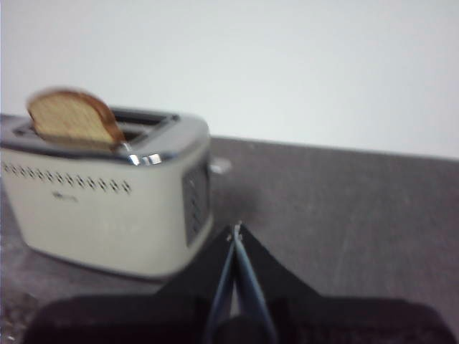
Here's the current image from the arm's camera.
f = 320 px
- Along whichever side is longest, how long is the bread at (64, 115)?
- Best guess, 9.7 cm.
